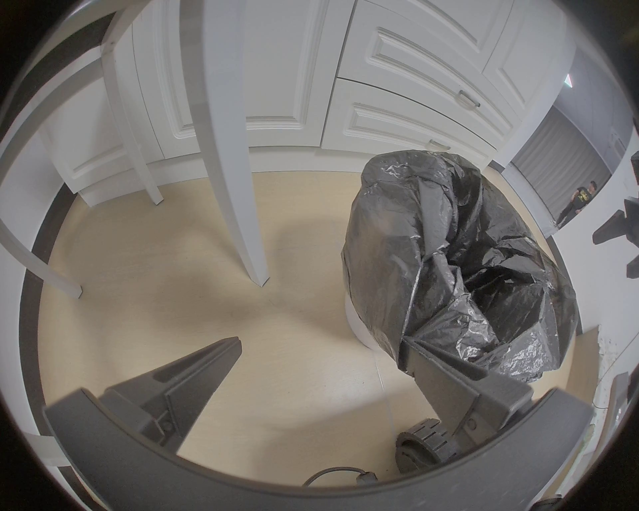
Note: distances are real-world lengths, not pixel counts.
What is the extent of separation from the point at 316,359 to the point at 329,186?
42.3 centimetres

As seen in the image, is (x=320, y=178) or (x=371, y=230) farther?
(x=320, y=178)

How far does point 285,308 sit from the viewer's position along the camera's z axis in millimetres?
292

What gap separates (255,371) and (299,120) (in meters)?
0.51

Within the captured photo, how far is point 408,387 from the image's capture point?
0.25 m

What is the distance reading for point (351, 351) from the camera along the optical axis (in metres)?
0.27

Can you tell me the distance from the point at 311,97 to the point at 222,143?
1.123 ft

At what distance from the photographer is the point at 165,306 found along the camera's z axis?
0.25 metres

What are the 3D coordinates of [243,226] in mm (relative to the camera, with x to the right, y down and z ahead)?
(-72, -28, 154)

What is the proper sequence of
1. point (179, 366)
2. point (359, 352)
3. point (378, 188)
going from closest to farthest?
point (179, 366), point (378, 188), point (359, 352)

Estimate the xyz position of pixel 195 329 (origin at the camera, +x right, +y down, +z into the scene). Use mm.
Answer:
(-212, 125, 243)

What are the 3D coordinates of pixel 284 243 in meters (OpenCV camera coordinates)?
(-0.074, -0.026, 0.354)

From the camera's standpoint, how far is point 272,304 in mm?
291

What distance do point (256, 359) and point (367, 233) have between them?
0.838 feet

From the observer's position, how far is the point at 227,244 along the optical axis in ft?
1.08

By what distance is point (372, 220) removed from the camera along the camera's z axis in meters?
0.11

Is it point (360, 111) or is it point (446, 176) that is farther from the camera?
point (360, 111)

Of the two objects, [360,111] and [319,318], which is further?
[360,111]

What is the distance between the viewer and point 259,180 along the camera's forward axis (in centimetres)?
43.1

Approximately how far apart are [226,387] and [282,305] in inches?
6.46

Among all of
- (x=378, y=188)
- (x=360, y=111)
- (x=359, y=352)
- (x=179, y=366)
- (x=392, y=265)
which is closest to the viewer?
(x=179, y=366)

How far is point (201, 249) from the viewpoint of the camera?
312 millimetres

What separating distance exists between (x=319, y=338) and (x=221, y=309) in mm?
177
